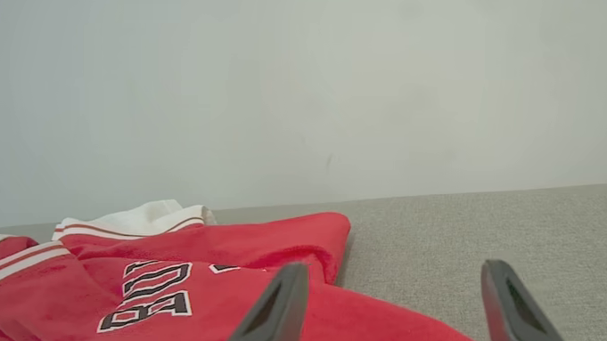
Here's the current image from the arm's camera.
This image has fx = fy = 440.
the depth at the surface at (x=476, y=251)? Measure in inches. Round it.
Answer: Close to 13 in.
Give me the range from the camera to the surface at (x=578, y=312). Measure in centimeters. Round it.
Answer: It's about 23 cm away.
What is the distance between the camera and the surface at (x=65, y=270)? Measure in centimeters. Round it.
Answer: Maybe 34 cm.
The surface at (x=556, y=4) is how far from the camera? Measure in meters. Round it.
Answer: Roughly 0.55 m.
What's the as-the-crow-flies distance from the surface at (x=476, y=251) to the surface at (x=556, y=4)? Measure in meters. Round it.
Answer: It comes to 0.40 m.
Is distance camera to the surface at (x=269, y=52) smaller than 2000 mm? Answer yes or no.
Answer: Yes
